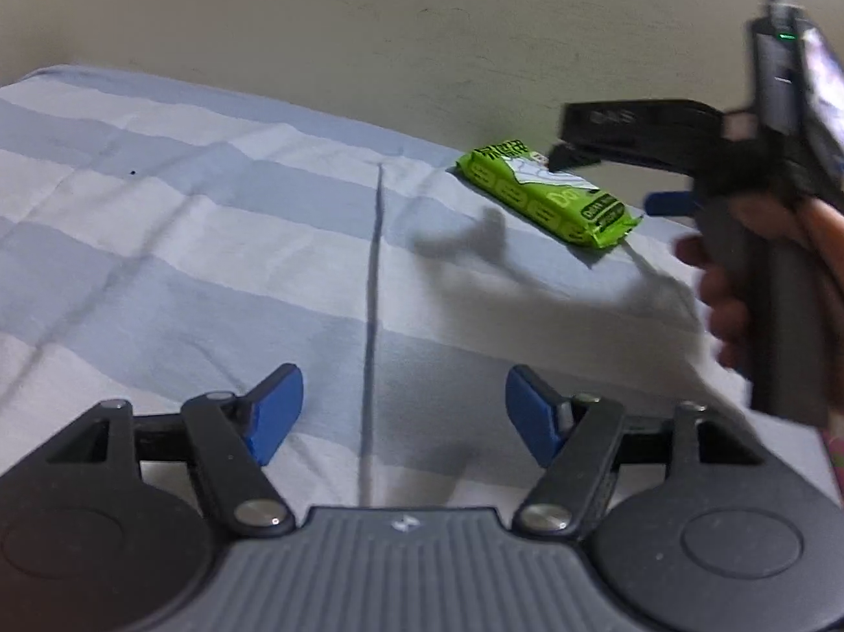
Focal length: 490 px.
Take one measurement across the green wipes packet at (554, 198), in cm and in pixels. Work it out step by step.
Actual span ≈ 12.1 cm
Edges: (471, 150), (624, 239)
Span in pixels = √((624 - 471)² + (239 - 150)²) = 177 px
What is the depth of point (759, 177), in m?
0.159
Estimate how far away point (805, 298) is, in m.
0.138
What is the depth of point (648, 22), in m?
0.313
